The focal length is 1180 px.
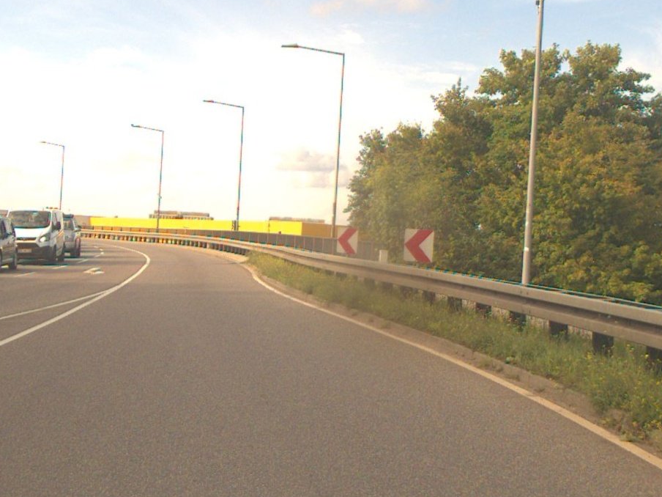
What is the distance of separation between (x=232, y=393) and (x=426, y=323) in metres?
6.22

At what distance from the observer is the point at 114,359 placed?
42.8 ft

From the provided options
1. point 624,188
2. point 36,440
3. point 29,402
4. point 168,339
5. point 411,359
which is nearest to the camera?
point 36,440

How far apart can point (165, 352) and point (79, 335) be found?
2287 millimetres

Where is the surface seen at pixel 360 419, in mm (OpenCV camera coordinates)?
(228, 1275, 9326)

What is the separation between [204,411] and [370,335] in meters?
7.10

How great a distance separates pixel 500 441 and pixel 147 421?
2660 millimetres

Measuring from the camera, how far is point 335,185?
163ft

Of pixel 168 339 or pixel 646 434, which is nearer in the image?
pixel 646 434

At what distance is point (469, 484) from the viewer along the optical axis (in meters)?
7.18

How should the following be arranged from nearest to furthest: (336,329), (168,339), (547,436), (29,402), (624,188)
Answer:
(547,436) < (29,402) < (168,339) < (336,329) < (624,188)

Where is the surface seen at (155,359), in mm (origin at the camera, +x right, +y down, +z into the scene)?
(-1928, 1162, 12901)

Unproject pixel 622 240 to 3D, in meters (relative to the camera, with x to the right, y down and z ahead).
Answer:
(8.56, -0.22, 35.63)

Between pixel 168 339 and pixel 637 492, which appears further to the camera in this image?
pixel 168 339

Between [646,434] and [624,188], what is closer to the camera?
[646,434]

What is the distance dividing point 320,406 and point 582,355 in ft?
9.22

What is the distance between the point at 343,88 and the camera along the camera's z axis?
49938mm

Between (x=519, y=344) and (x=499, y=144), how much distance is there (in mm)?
32306

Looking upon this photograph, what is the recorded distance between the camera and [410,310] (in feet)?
57.1

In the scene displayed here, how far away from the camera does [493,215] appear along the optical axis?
37.1 metres

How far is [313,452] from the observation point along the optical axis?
803cm

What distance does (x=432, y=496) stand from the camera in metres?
6.81

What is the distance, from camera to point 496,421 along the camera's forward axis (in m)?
9.50
